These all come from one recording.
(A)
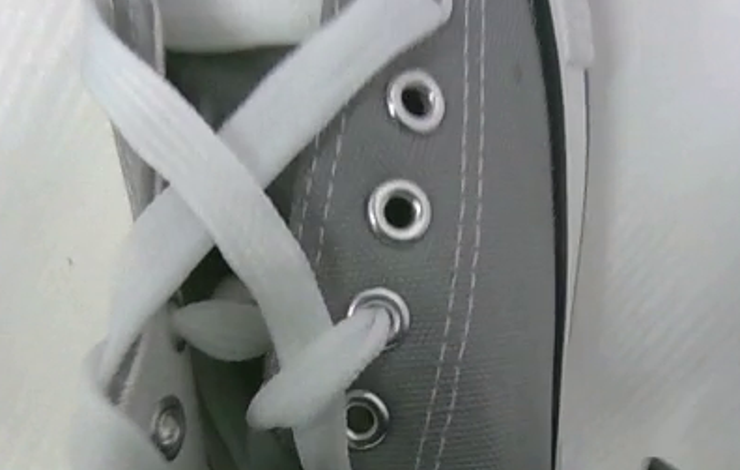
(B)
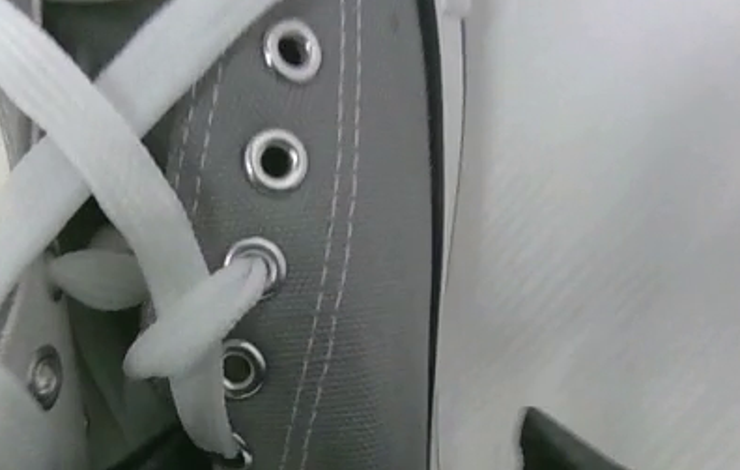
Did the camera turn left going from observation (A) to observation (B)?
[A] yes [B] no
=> [B] no
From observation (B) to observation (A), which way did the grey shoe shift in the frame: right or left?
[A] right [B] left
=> [A] right
